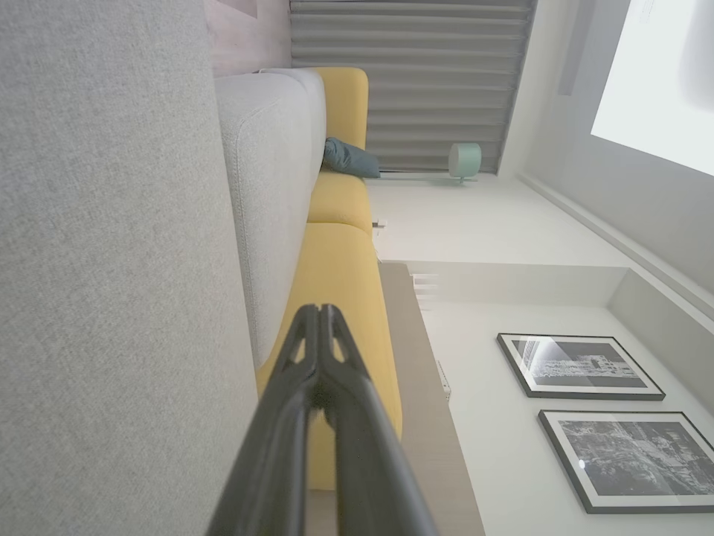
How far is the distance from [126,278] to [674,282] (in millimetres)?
2595

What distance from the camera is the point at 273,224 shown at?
731 mm

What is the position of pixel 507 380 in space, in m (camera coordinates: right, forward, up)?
(0.696, 1.747, -0.523)

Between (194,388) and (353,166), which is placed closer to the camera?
(194,388)

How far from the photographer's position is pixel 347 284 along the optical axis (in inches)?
50.36

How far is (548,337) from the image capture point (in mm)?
2006

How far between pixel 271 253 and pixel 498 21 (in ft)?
11.840

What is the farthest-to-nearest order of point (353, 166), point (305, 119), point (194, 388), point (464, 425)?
1. point (353, 166)
2. point (464, 425)
3. point (305, 119)
4. point (194, 388)

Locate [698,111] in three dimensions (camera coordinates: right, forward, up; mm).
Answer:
(1896, 2163, 872)

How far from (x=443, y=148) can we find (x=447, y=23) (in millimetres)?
1065

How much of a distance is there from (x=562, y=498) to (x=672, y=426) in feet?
2.114

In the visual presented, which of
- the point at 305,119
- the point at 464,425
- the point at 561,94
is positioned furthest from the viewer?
the point at 561,94

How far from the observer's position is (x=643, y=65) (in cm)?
255.1

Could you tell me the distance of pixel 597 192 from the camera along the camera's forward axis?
286.8 cm

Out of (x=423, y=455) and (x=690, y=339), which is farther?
(x=690, y=339)

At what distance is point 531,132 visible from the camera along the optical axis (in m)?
3.737

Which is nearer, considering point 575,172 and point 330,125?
point 330,125

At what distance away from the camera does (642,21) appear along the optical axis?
2.569 meters

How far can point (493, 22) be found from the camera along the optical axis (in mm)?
3312

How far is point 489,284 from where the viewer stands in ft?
7.426

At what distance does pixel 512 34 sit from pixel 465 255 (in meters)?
2.370

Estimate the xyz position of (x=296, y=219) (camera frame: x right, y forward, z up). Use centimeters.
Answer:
(-17.2, 102.1, 13.8)

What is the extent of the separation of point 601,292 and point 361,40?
279.6cm
